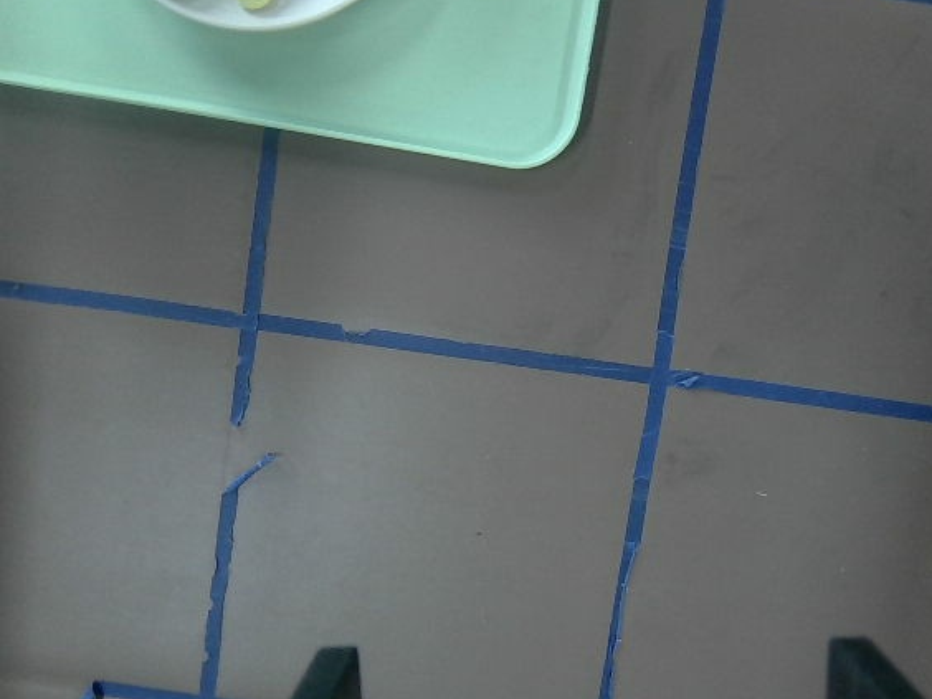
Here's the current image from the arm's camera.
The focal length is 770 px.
the plate near <222, 14> offset from fingertips:
left by 19.0 centimeters, up by 23.8 centimeters and forward by 29.7 centimeters
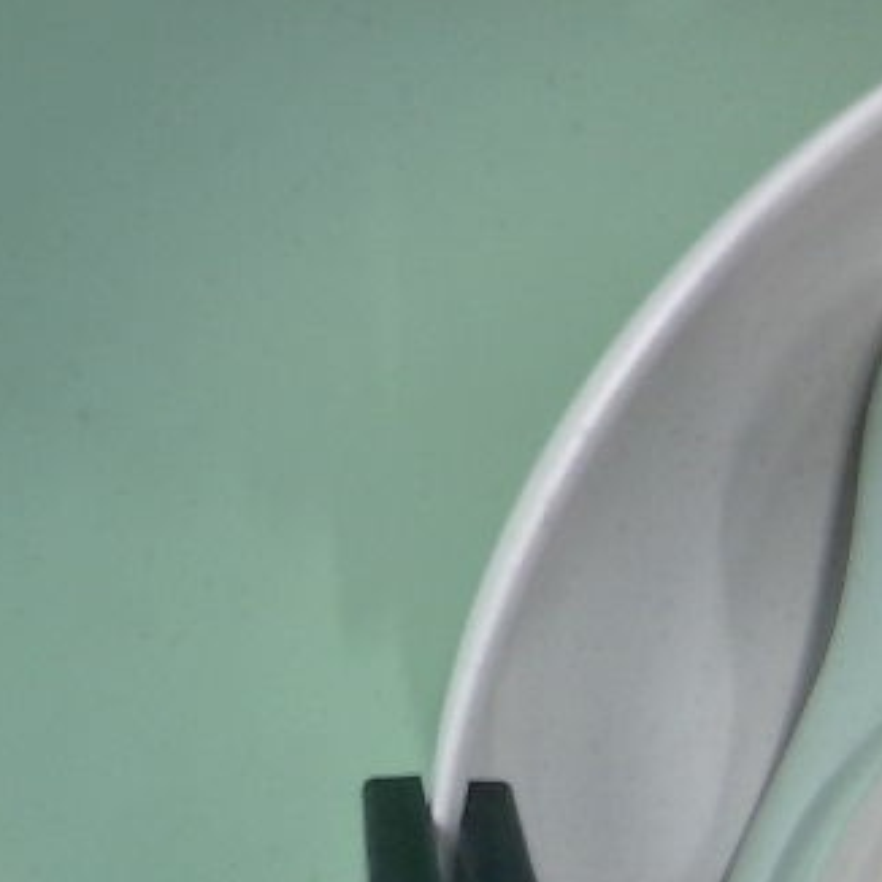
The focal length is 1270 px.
the plate near <642, 642> offset from fingertips:
right by 2.8 centimeters, up by 2.3 centimeters and forward by 2.1 centimeters
